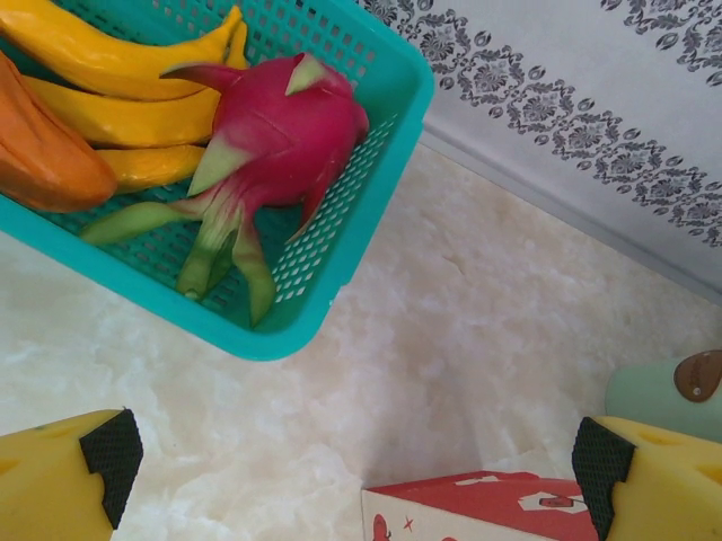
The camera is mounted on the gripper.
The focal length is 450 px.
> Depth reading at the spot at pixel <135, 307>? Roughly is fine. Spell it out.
Thirty centimetres.
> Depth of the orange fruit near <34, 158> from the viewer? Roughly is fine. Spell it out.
Twenty-three centimetres.
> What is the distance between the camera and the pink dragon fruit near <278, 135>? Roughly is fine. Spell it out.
Twenty-seven centimetres.
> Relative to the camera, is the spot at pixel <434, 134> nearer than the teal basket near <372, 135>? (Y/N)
N.
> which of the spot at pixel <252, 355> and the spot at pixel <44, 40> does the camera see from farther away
The spot at pixel <44, 40>.
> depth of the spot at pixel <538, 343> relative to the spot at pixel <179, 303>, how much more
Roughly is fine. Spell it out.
Twenty-two centimetres.
